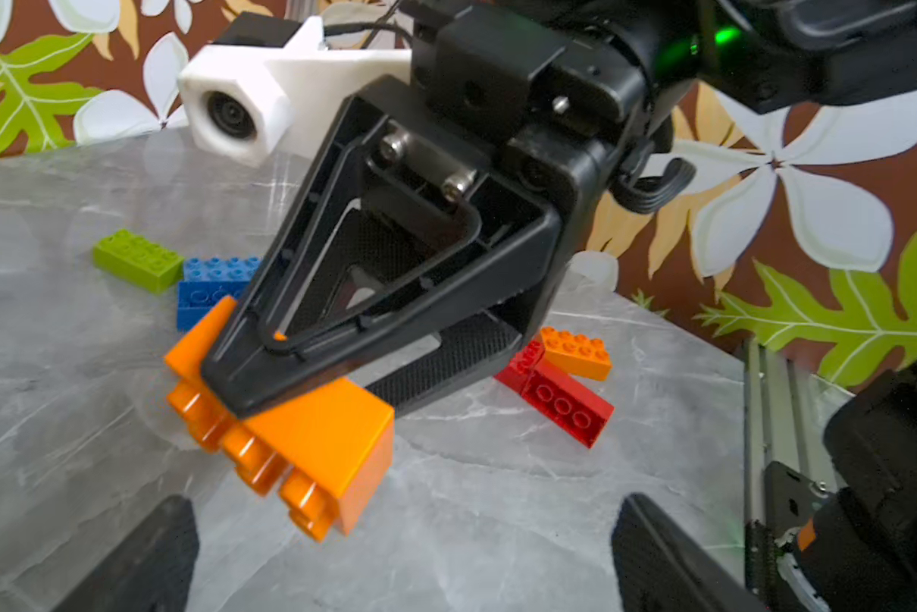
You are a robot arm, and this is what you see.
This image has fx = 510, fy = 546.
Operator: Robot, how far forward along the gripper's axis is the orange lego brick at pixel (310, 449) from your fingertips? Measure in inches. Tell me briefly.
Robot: About 1.2 inches along the axis.
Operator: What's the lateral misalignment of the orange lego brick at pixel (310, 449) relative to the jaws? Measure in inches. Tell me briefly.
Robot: Maybe 0.9 inches to the left.
